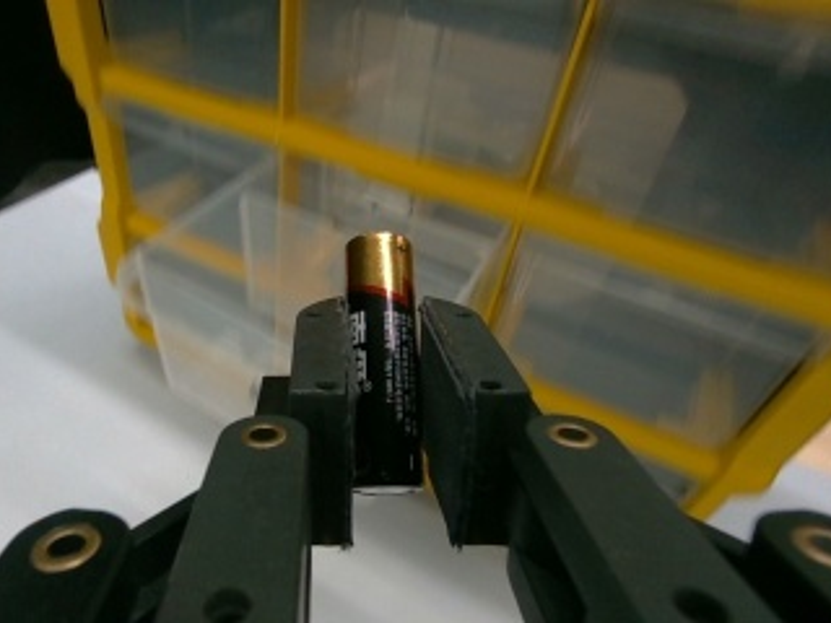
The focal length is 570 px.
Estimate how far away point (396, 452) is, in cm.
8.7
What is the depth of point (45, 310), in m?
0.474
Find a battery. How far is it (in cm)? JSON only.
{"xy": [380, 351], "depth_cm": 8.9}
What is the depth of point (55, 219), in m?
0.576
